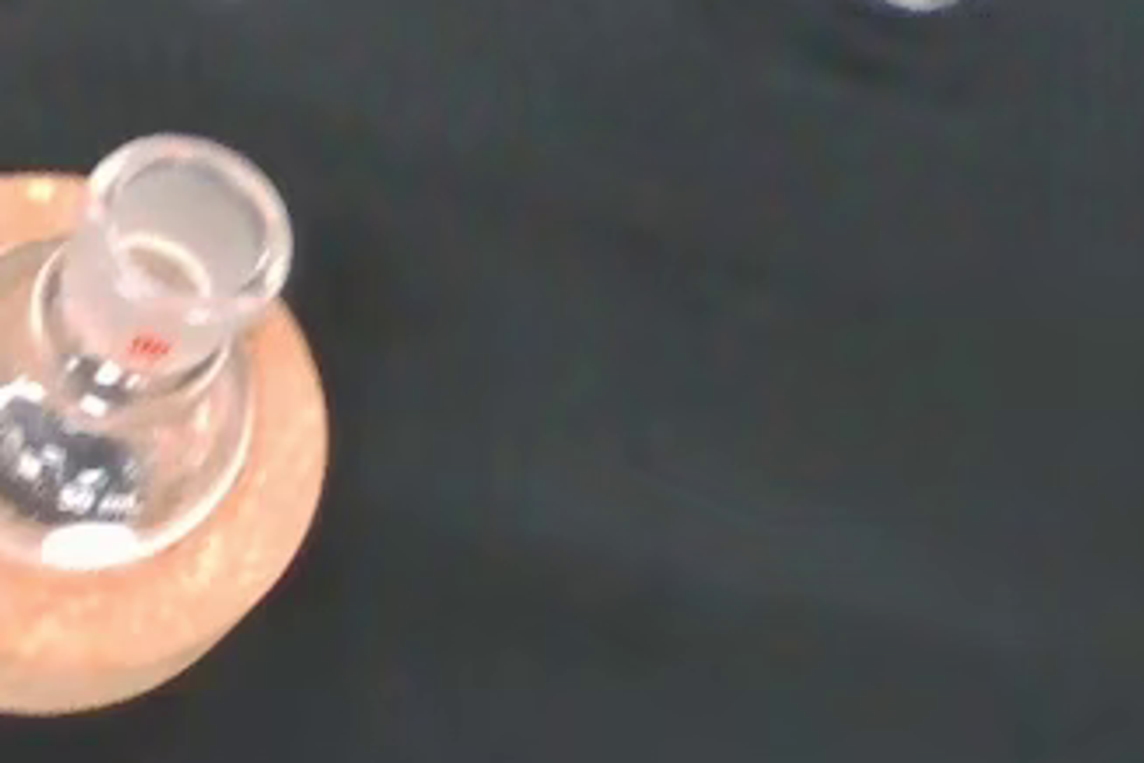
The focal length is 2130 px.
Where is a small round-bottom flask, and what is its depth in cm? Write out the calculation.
Location: (75, 383)
Edges: (25, 245), (223, 495)
Size in pixels = √((223 - 25)² + (495 - 245)²) = 319 px
Real size ≈ 4.6 cm
Depth = focal length · real size / size in pixels = 2130 · 4.6 / 319 = 30.7 cm
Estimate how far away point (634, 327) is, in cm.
39.8
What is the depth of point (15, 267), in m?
0.304
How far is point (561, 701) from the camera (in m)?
0.365
